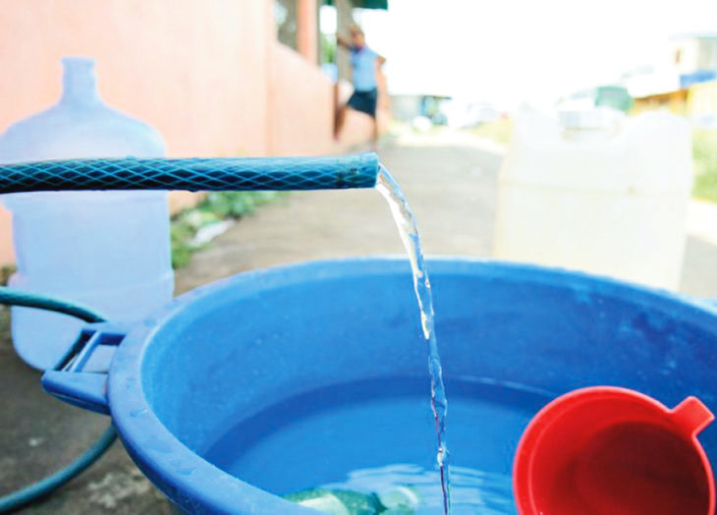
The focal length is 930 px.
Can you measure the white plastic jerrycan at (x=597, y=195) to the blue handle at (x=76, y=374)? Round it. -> 82 centimetres
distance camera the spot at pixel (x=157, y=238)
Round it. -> 145 centimetres
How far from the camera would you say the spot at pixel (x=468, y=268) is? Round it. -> 130 centimetres
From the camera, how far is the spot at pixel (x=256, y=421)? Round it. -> 129 centimetres
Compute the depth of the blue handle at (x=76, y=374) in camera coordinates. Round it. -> 112 centimetres
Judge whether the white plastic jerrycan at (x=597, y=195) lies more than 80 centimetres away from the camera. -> yes
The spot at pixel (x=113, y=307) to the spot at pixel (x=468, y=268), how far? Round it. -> 55 centimetres
